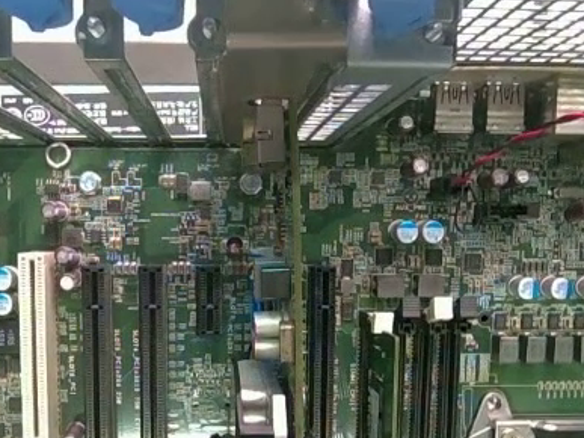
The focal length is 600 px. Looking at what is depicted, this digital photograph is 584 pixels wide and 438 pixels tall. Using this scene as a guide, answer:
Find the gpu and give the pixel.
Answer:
(263, 408)

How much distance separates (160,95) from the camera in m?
0.145

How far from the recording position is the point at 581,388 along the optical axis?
231 millimetres

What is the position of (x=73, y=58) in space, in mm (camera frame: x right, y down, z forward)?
(-43, -31, 115)

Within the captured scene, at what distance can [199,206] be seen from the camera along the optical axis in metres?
0.217

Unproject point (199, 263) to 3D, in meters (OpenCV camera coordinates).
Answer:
(-0.034, 0.016, 0.216)

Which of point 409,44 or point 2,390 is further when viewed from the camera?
point 2,390

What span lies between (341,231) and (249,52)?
11.8 centimetres

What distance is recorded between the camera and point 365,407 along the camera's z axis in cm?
22.1

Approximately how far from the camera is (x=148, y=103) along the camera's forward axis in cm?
15.1

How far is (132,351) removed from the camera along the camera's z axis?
0.212 meters

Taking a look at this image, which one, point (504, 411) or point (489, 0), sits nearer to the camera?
point (489, 0)

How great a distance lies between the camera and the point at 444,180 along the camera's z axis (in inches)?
8.52

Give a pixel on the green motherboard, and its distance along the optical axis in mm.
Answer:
(178, 227), 216 mm

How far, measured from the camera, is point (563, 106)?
0.204 m

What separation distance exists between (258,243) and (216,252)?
1.6cm

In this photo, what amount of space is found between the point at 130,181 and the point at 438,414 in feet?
0.472

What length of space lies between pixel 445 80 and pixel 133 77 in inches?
4.58
